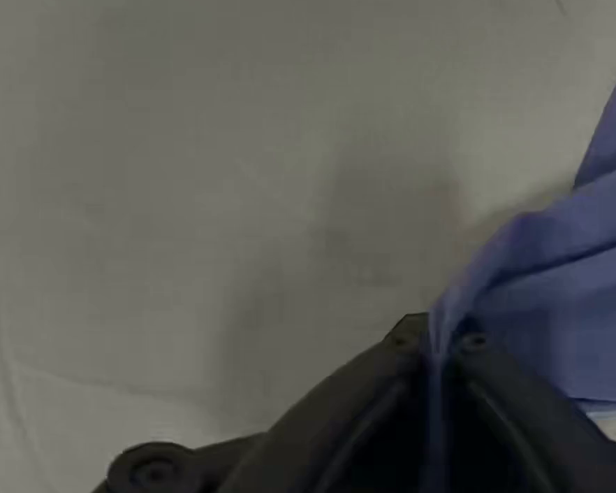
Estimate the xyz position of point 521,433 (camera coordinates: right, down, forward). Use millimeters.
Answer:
(36, 38, 64)

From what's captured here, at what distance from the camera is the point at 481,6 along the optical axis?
16.9 centimetres

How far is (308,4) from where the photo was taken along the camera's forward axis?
0.19 meters

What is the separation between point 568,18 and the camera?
0.508 ft

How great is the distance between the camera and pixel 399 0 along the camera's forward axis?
181 millimetres

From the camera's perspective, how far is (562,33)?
152 millimetres

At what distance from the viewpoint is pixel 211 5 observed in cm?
21.0

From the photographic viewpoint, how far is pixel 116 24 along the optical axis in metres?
0.23

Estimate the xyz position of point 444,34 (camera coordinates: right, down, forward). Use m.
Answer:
(0.063, -0.104, 0.167)

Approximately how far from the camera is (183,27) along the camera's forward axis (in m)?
0.21

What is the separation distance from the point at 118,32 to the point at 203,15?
0.07 meters

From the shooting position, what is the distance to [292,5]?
7.70 inches

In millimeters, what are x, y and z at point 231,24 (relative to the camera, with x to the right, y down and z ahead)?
(-50, -119, 199)
